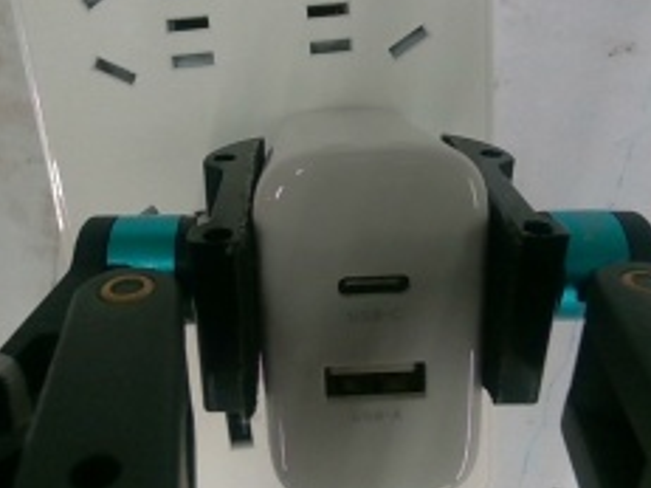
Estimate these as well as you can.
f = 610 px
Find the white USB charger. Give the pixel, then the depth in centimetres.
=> (370, 311), 8.7 cm
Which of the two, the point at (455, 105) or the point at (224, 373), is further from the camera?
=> Probably the point at (455, 105).
